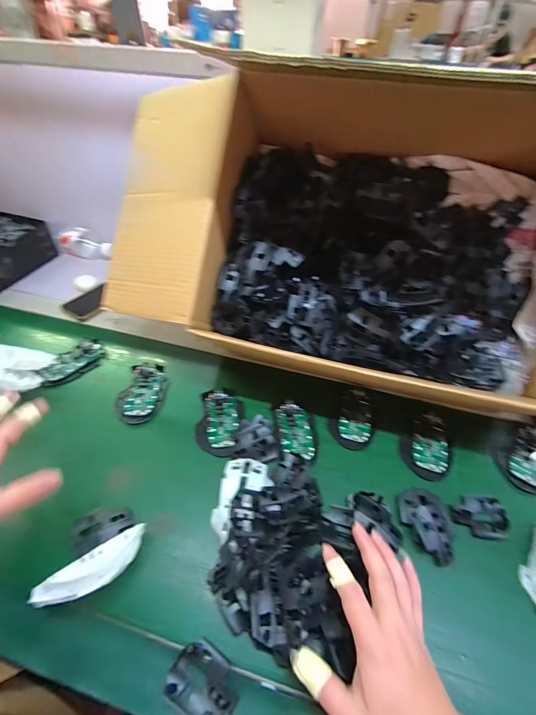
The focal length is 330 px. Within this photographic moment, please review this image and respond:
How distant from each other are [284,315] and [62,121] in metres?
0.900

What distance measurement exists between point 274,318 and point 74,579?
0.386 metres

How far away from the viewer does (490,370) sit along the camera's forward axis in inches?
19.74

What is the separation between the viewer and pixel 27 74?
0.777 metres

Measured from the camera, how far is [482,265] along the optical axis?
0.489 meters

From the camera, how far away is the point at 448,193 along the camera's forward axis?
0.525 metres

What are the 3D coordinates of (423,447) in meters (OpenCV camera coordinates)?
(0.231, 0.134, 0.489)

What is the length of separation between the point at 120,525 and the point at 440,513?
1.302ft

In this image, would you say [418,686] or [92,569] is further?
[92,569]

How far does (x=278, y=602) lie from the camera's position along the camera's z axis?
1.119ft

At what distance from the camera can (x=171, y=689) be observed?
0.309m

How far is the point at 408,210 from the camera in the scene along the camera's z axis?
1.651 feet

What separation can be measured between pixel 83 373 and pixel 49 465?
0.508 feet

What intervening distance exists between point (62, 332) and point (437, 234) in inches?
30.39

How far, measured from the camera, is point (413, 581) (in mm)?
338

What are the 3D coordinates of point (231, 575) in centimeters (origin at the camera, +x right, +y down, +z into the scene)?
(-4.0, 24.1, 36.3)

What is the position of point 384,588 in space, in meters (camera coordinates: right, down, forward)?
(0.112, 0.222, 0.314)

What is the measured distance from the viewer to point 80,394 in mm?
558

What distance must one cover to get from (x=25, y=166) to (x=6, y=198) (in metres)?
0.101

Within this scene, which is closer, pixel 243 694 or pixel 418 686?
pixel 418 686

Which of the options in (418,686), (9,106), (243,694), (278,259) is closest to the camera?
(418,686)

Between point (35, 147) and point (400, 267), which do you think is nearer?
point (400, 267)

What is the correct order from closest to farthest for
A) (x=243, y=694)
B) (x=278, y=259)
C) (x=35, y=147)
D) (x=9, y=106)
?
1. (x=243, y=694)
2. (x=278, y=259)
3. (x=9, y=106)
4. (x=35, y=147)
